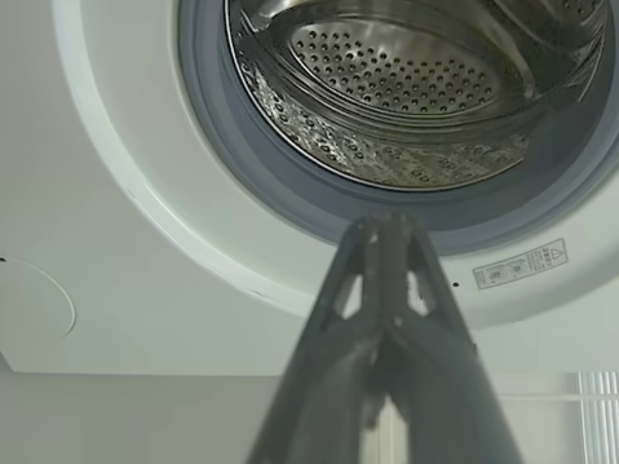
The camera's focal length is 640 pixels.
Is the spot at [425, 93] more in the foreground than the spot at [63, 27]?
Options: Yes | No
No
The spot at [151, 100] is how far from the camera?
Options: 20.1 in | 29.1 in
20.1 in
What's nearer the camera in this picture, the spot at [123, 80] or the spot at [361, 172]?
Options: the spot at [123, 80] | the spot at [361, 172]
the spot at [123, 80]
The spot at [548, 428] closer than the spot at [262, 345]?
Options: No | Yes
No
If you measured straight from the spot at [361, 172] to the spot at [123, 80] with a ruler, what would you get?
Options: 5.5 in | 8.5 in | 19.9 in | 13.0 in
8.5 in
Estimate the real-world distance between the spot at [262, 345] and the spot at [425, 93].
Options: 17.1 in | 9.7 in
17.1 in
